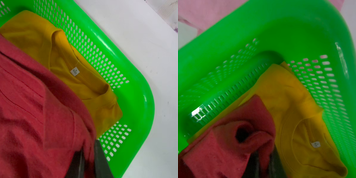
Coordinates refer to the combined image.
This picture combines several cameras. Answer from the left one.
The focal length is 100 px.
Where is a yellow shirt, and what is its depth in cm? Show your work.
Location: (82, 86)
Edges: (16, 14), (115, 122)
Size in the image = √((115 − 16)² + (122 − 14)²) = 147 px
Physical size ≈ 28.2 cm
Depth = focal length × physical size / size in the image = 100 × 28.2 / 147 = 19.2 cm
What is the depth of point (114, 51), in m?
0.160
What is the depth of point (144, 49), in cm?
29.3
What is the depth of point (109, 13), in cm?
29.0
